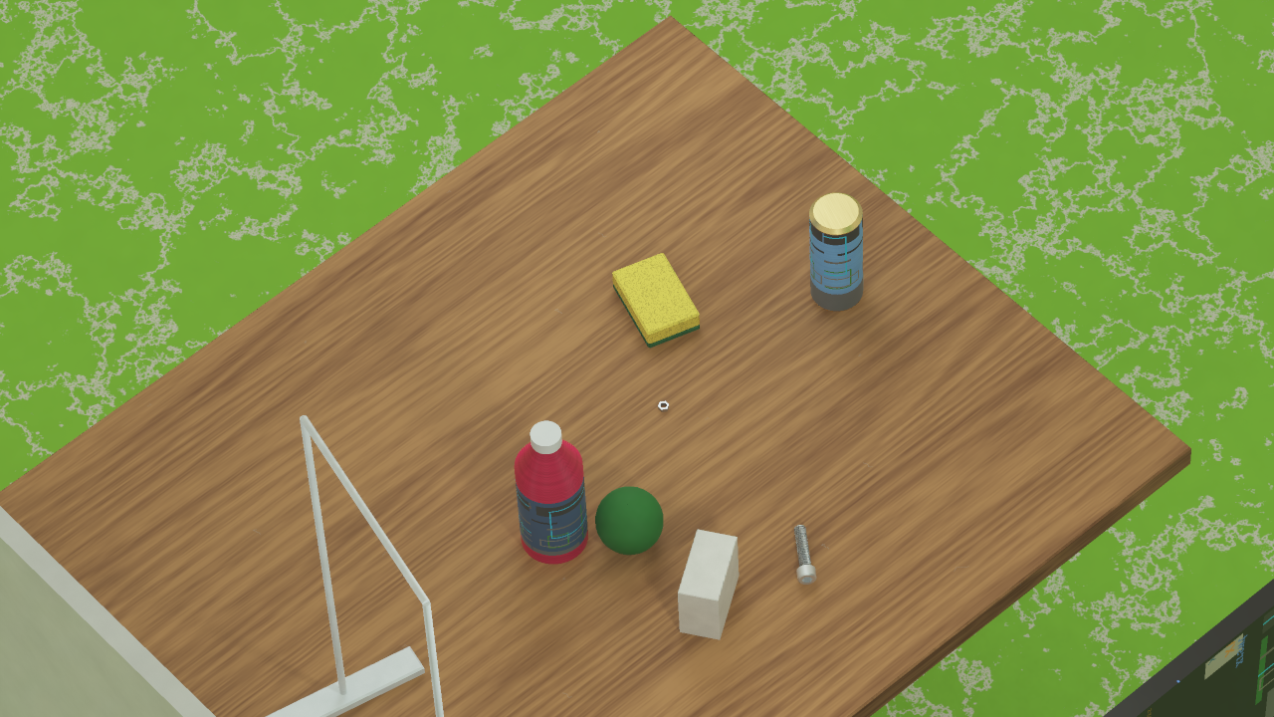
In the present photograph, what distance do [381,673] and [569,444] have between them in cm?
28.4

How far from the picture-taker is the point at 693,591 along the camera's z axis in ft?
17.13

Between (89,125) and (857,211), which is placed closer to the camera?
(857,211)

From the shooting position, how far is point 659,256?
5.52 m

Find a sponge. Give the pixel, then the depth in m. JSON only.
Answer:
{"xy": [656, 300], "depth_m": 5.484}

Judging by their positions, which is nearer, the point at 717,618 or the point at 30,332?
the point at 717,618

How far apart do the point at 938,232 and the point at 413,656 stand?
141.2 cm

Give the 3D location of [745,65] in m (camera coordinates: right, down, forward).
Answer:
(0.132, -0.356, 6.634)

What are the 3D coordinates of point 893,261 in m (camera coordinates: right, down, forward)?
(0.260, -0.098, 5.533)

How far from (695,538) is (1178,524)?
1105 millimetres

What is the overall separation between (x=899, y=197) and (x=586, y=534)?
1.28 metres

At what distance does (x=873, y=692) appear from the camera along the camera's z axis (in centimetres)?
522.5

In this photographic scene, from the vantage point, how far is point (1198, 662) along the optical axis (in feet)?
15.59

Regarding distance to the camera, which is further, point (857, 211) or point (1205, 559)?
point (1205, 559)

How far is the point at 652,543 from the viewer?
530.2 cm

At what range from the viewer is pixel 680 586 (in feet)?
17.14

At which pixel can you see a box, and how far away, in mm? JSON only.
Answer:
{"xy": [708, 585], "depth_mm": 5223}

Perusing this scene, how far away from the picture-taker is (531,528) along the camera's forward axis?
5.29 m

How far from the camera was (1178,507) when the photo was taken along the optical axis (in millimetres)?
6223
